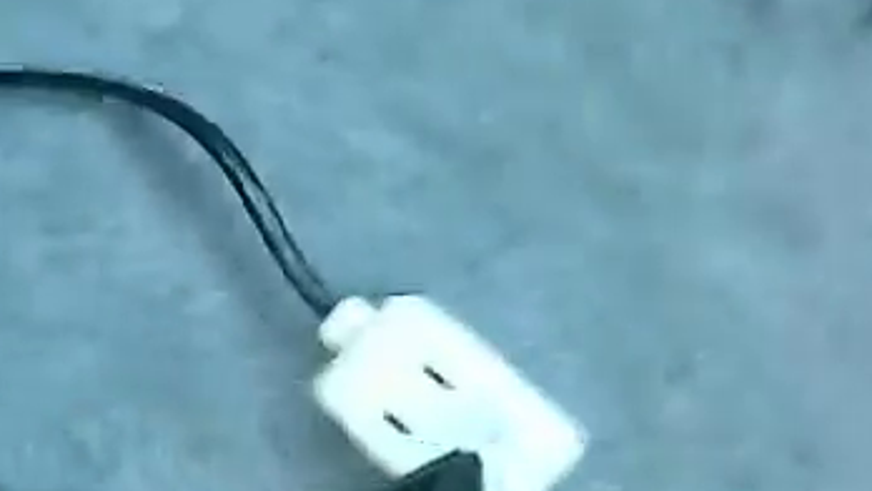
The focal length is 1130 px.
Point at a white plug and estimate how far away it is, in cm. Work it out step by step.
Pixel: (412, 384)
Edge pixels: (383, 466), (490, 347)
Apparent size = sqrt((490 - 383)^2 + (466 - 347)^2) = 160 px
Actual size ≈ 3.1 cm
Distance from the camera = focal length * actual size / apparent size = 1130 * 3.1 / 160 = 21.9 cm
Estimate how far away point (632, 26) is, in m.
0.23
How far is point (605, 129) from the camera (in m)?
0.23
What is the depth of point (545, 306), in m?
0.24
